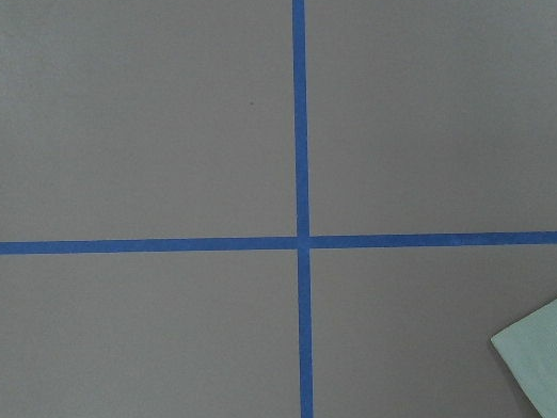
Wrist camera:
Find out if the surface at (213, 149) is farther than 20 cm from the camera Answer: yes
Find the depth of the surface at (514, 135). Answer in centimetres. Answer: 39.9 cm
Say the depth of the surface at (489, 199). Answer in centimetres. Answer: 39.6 cm
